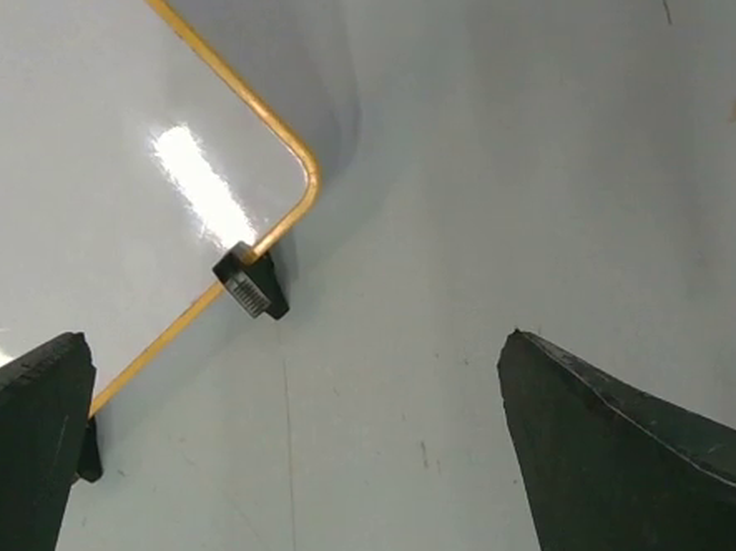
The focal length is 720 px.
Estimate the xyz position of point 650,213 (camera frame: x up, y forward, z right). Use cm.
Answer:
(2.1, 24.9, 9.4)

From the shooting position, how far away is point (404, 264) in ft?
0.994

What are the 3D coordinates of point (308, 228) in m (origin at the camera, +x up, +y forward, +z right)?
(0.023, 0.344, -0.030)

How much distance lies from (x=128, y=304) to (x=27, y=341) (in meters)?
0.064

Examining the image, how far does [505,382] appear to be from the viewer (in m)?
0.147

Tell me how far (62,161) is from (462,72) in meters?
0.188

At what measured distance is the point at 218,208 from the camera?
32.5cm

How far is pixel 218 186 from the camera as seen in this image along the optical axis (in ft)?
1.056

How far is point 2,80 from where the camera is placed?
1.021 ft

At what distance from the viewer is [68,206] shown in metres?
0.331

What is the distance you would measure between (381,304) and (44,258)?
6.78 inches

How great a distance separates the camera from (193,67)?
30.3 centimetres

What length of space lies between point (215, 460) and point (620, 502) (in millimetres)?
265

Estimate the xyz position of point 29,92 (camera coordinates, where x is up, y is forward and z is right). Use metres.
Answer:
(0.084, 0.312, -0.156)

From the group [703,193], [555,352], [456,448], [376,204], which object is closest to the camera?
[555,352]

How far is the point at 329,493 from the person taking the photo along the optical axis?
0.290 meters

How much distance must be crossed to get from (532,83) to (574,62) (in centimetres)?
1.7

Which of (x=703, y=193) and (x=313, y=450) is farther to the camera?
(x=313, y=450)

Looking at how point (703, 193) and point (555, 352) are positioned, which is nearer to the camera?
point (555, 352)

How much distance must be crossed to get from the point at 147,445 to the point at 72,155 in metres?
0.154

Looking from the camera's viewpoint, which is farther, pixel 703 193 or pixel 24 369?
pixel 703 193

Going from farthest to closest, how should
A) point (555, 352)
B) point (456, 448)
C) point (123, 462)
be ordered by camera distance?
point (123, 462) → point (456, 448) → point (555, 352)

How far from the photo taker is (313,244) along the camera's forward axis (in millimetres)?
339
